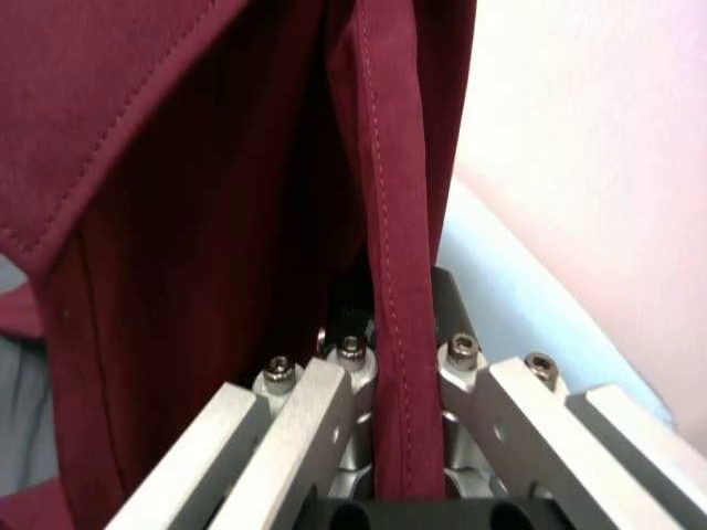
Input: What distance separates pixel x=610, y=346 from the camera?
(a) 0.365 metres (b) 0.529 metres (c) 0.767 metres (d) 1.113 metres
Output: b
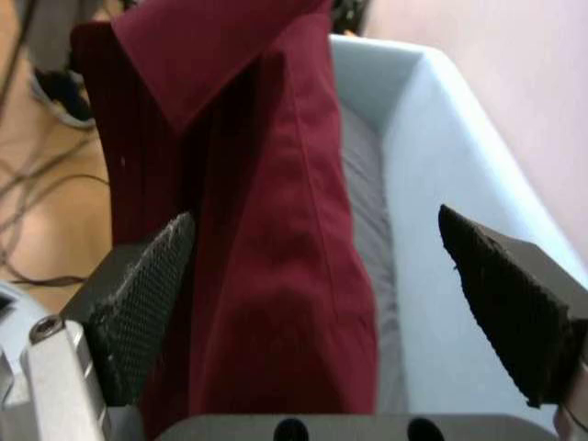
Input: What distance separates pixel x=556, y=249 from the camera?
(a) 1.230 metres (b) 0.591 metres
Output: b
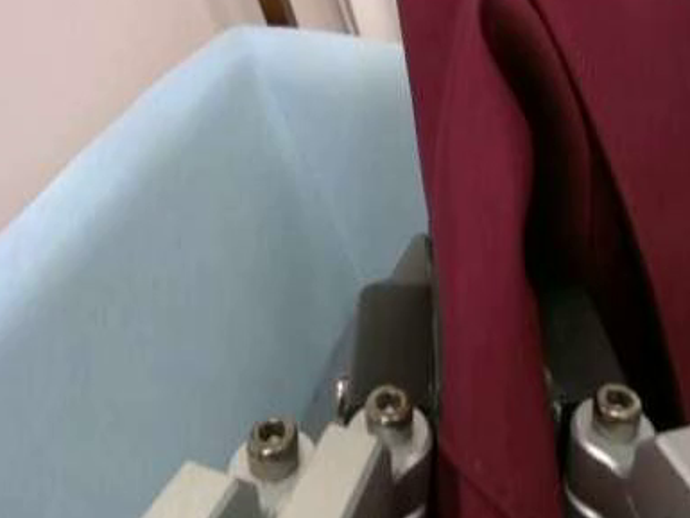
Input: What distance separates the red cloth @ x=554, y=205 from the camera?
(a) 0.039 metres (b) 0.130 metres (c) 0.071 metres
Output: b
